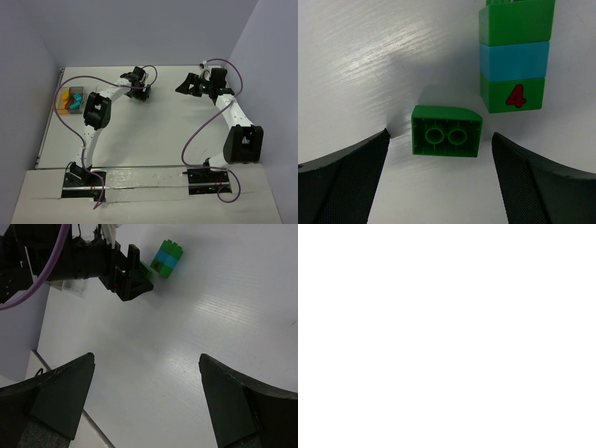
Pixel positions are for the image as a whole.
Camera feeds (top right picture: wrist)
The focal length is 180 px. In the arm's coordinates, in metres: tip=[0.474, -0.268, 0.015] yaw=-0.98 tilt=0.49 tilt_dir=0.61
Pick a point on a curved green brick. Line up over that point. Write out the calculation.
Curved green brick: pixel (446, 130)
Going straight down, the gripper lands at: (439, 134)
Error right in the image ≈ 0.007 m
Error up in the image ≈ 0.012 m
Image right, in the arm's axes = (cos(yaw), sin(yaw)) = (cos(-0.98), sin(-0.98)) = (0.557, -0.830)
Image up, in the arm's axes = (-sin(yaw), cos(yaw)) = (0.830, 0.557)
Move = error right * image right + error up * image up = 0.007 * (0.557, -0.830) + 0.012 * (0.830, 0.557) = (0.014, 0.001) m
Target = tip + move = (0.474, -0.268) + (0.014, 0.001) = (0.488, -0.267) m
Distance to move = sqrt(0.014^2 + 0.001^2) = 0.014 m
Lined up already (within 0.02 m)? 0.014 < 0.02, so yes
